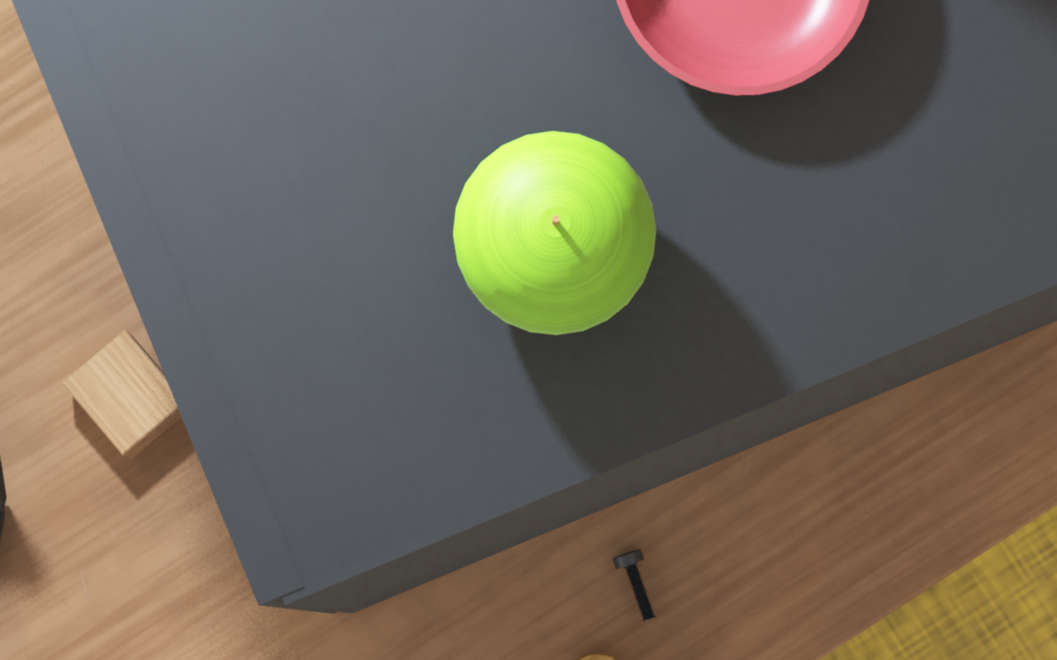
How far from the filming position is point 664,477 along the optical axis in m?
1.612

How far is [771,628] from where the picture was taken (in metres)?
1.724

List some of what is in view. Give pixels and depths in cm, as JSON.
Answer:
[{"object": "bolt", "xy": [636, 580], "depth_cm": 171.5}]

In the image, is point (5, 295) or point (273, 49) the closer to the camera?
point (273, 49)

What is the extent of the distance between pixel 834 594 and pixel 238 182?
0.579 meters

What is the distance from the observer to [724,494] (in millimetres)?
1730

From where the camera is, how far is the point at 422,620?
1724mm

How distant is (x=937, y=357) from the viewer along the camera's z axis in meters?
1.523

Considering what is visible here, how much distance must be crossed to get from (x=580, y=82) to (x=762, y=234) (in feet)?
0.282

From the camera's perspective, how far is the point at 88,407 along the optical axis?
1.694 metres

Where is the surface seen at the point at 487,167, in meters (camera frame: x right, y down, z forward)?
(-0.014, -0.056, 1.194)

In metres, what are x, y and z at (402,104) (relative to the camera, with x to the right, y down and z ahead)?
(-0.046, -0.082, 1.245)

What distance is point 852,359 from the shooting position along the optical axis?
4.060ft

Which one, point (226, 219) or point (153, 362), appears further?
point (153, 362)

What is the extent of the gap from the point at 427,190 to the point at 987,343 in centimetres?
46.5

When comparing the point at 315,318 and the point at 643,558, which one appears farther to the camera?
the point at 643,558

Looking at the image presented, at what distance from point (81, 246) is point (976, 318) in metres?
0.634

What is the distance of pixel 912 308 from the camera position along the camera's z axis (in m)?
1.239
